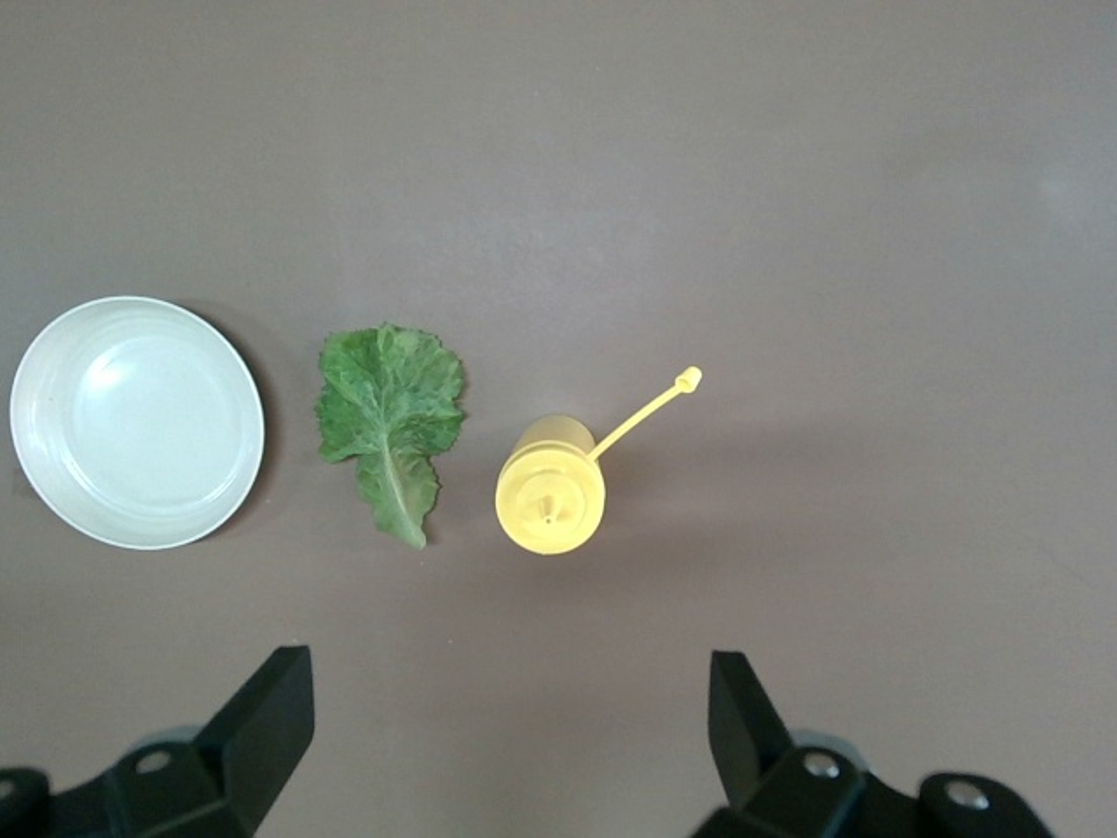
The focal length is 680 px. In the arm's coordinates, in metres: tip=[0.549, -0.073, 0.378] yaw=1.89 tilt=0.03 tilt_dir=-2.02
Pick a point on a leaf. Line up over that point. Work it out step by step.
Leaf: at (390, 414)
Where the gripper would land: (549, 495)
Offset right in the picture ≈ -0.128 m
Offset up in the picture ≈ 0.034 m
Picture right, in the arm's axes = (cos(yaw), sin(yaw)) = (cos(1.89), sin(1.89)) = (-0.314, 0.949)
Picture up, in the arm's axes = (-sin(yaw), cos(yaw)) = (-0.949, -0.314)
Move = offset right × picture right + offset up × picture up = -0.128 × (-0.314, 0.949) + 0.034 × (-0.949, -0.314) = (0.008, -0.132) m
New position = tip + move = (0.549, -0.073) + (0.008, -0.132) = (0.557, -0.205) m
Length of the move = √(0.008² + (-0.132)²) = 0.132 m
Lined up before the move (within 0.02 m)? 0.132 ≥ 0.02, so no
